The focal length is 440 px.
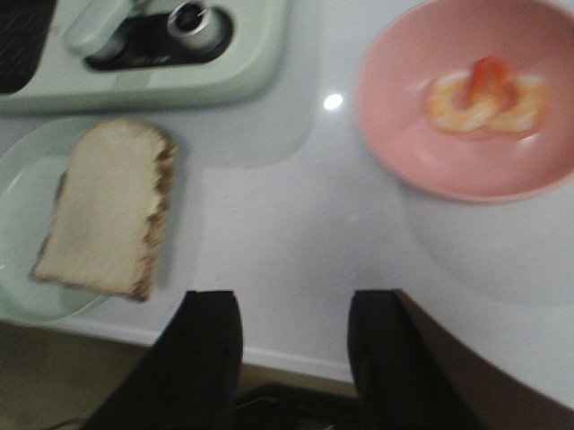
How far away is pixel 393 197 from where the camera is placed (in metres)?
0.30

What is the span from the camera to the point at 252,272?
317 millimetres

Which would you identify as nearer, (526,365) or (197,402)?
(197,402)

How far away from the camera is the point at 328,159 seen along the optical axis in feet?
1.07

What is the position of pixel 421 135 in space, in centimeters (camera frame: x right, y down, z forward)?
(9.1, -4.6, 29.6)

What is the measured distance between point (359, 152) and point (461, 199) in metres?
0.10

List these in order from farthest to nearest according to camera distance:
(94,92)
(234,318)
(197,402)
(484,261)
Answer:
(94,92)
(484,261)
(234,318)
(197,402)

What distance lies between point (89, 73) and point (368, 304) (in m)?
0.33

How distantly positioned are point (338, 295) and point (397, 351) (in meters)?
0.21

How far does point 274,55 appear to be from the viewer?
319 millimetres

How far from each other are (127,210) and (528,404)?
30.1 cm

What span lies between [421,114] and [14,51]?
1.154ft

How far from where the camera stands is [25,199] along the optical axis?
410mm

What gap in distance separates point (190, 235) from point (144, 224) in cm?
4.1

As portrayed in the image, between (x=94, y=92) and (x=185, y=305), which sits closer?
(x=185, y=305)

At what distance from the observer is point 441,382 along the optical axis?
0.07 meters

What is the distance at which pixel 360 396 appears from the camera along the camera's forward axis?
96mm

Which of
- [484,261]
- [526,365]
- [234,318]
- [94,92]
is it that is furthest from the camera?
[94,92]

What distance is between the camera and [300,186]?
32.7 cm

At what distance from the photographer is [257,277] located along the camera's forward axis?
0.32 metres

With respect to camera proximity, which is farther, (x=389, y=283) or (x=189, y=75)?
(x=189, y=75)

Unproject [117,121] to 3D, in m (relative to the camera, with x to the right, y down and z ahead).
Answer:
(-0.132, -0.066, 0.352)

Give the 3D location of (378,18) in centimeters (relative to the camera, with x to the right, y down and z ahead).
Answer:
(7.5, -14.7, 35.1)
